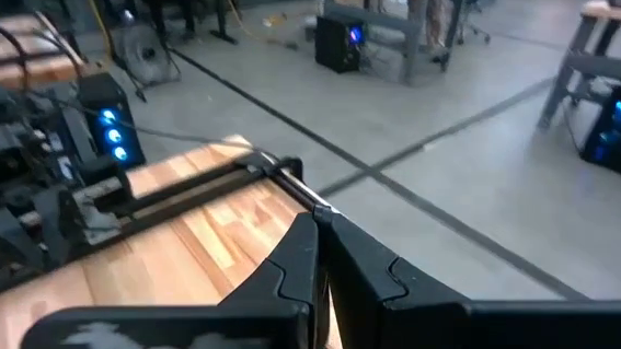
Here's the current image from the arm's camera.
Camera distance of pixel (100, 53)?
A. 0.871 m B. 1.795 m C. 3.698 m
C. 3.698 m
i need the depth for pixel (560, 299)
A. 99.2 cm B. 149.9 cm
B. 149.9 cm
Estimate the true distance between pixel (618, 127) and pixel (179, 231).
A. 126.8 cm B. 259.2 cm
B. 259.2 cm
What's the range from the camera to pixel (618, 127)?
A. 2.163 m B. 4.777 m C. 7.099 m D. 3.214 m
A. 2.163 m
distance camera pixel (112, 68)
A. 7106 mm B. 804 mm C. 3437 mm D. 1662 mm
C. 3437 mm
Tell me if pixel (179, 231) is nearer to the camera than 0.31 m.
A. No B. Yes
A. No
